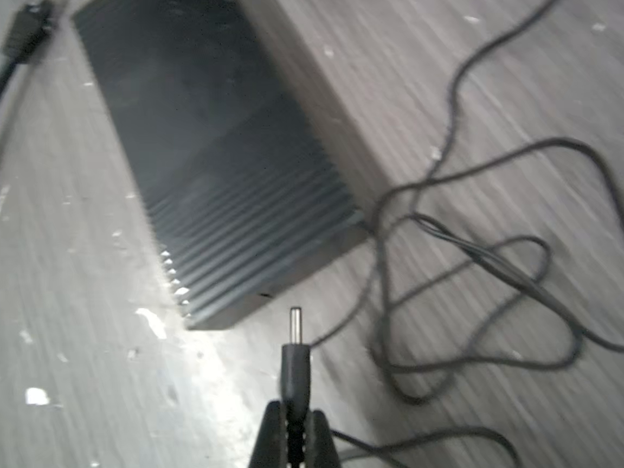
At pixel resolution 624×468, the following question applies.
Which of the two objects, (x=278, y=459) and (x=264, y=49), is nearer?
(x=278, y=459)

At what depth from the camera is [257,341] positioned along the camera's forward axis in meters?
0.138

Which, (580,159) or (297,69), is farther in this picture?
(297,69)

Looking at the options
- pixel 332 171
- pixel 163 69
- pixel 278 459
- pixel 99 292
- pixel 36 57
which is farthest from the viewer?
pixel 36 57

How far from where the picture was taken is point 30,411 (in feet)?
0.511

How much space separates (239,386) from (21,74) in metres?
0.197

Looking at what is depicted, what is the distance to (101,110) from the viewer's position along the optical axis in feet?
0.579

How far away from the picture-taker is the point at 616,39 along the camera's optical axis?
0.127 metres

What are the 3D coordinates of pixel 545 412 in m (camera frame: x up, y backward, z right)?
(-0.051, -0.114, 0.071)

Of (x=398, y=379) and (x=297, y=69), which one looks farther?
(x=297, y=69)

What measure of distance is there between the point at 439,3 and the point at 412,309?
0.115 meters

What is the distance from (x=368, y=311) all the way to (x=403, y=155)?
56mm

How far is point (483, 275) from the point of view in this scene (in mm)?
124

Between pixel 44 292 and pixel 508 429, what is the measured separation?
0.191 metres

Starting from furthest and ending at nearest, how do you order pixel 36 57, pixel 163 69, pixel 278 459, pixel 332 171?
1. pixel 36 57
2. pixel 163 69
3. pixel 332 171
4. pixel 278 459

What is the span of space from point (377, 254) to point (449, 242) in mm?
25

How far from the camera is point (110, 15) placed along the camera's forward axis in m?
0.149

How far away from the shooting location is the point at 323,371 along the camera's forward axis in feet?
0.428

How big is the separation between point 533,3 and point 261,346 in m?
0.159

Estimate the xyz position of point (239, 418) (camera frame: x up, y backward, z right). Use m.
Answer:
(-0.063, -0.135, -0.026)

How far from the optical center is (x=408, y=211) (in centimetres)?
13.4

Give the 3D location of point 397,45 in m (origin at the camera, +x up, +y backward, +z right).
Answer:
(0.072, -0.146, 0.035)

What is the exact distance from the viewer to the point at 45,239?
170mm
